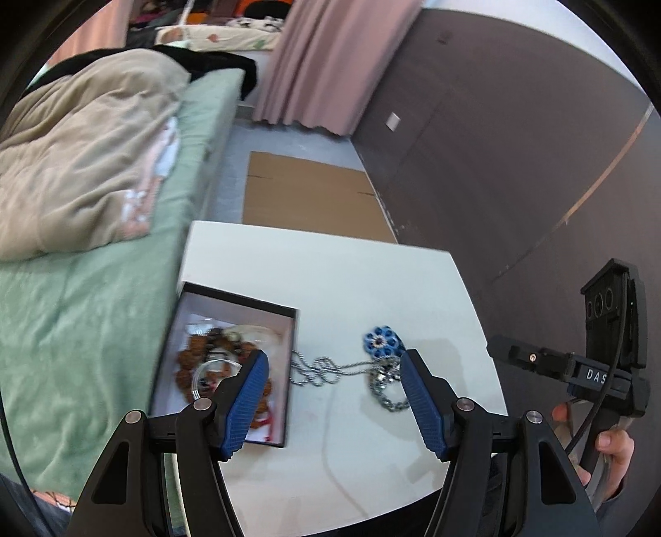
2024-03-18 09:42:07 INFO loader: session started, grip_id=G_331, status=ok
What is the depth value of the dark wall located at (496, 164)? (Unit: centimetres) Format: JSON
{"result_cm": 63.7}
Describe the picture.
A gripper's two blue-padded jaws reach over a white table holding an open box of jewelry and a chain with a blue flower-like piece, beside a bed with green bedding and a dark wall.
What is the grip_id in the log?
The grip_id in the log is G_331.
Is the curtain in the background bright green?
No, the curtain in the background is pink.
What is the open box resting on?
The open box is resting on a white table.
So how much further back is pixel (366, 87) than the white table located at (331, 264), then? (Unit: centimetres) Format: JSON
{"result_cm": 86.7}
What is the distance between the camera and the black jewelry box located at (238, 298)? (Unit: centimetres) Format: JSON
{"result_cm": 20.3}
